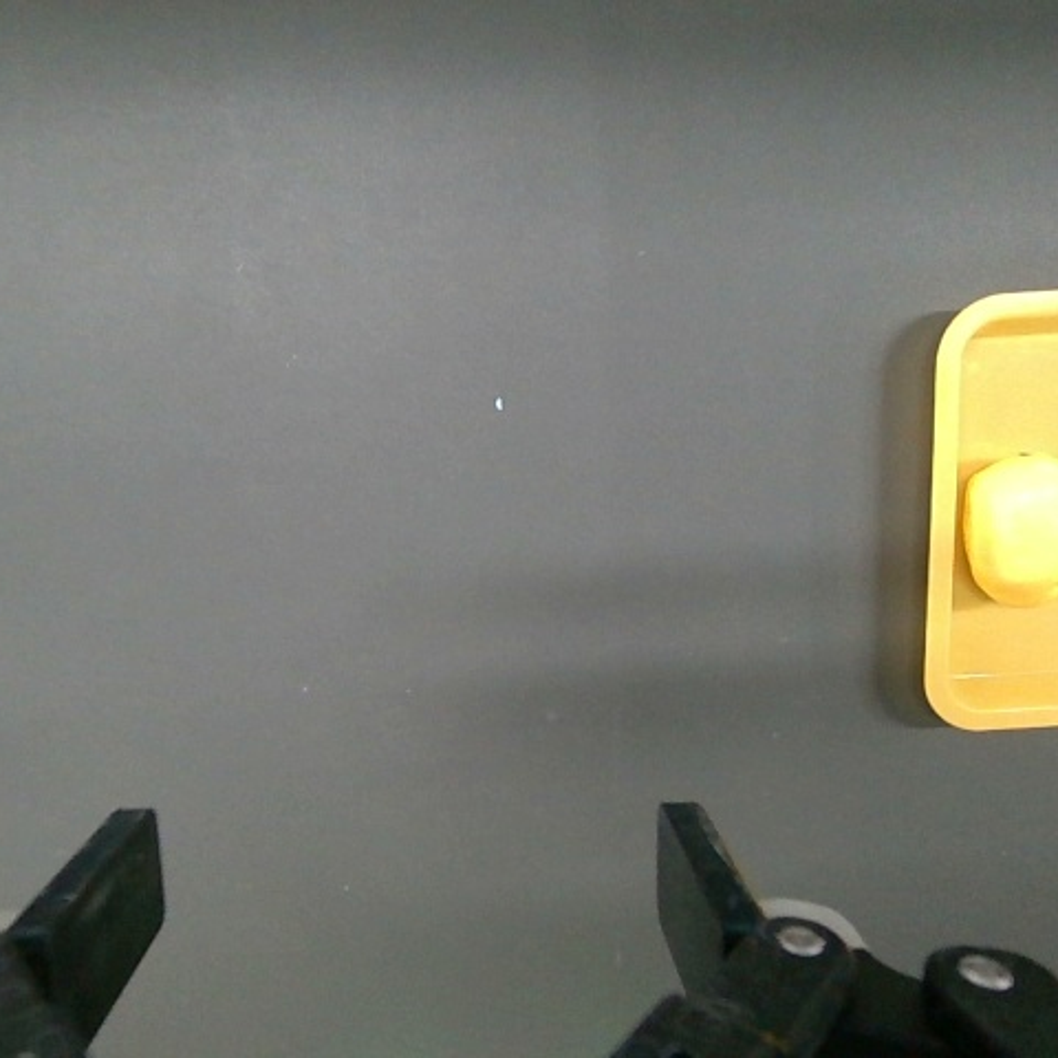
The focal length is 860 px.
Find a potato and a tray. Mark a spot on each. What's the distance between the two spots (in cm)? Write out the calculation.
Potato: pixel (1019, 530), depth: about 48.4 cm
Tray: pixel (1054, 693), depth: about 53.5 cm
Offset across the image: about 11.7 cm
Depth offset = 53.5 - 48.4 = 5.1 cm
Straight-line distance = sqrt(offset across the image^2 + depth offset^2) = sqrt(11.7^2 + 5.1^2) = 12.8 cm
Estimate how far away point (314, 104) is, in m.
0.491
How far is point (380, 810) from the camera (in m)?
0.557
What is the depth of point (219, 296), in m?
0.508
